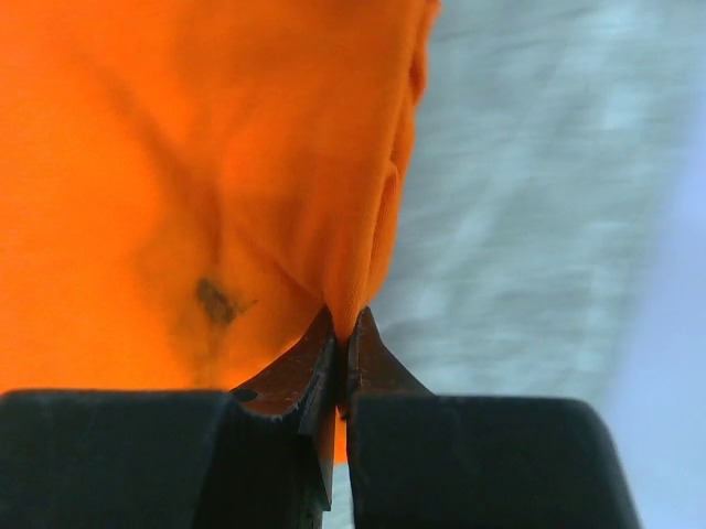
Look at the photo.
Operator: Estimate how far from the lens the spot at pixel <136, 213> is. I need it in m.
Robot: The estimated depth of the spot at pixel <136, 213> from the camera is 0.157 m.
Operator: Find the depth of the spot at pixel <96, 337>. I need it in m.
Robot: The camera sees the spot at pixel <96, 337> at a depth of 0.167 m.
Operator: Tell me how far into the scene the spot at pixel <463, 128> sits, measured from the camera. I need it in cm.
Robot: The distance between the lens and the spot at pixel <463, 128> is 18.9 cm.
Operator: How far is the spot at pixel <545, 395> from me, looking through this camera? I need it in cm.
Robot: The distance between the lens and the spot at pixel <545, 395> is 32.0 cm.
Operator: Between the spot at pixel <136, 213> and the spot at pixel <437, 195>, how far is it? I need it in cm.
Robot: The actual distance between the spot at pixel <437, 195> and the spot at pixel <136, 213> is close to 12.4 cm.
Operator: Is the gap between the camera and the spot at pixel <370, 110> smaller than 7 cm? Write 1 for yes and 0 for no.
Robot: 0
